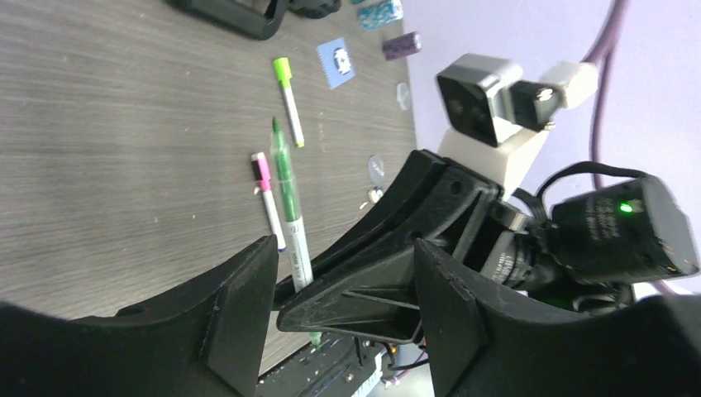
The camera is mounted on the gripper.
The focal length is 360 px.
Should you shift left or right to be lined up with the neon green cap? Left.
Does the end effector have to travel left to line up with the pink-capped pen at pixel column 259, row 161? Yes.
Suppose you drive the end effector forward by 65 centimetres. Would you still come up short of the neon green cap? No.
